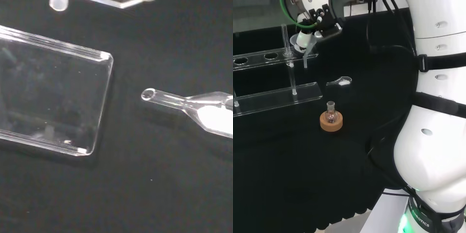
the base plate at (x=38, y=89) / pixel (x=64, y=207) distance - 4.0 inches
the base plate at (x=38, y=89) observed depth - 12.6 inches
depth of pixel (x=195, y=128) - 13.2 inches
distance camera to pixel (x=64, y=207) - 11.4 inches
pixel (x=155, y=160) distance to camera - 12.5 inches
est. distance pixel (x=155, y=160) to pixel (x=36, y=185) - 3.8 inches
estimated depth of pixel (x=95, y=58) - 13.4 inches
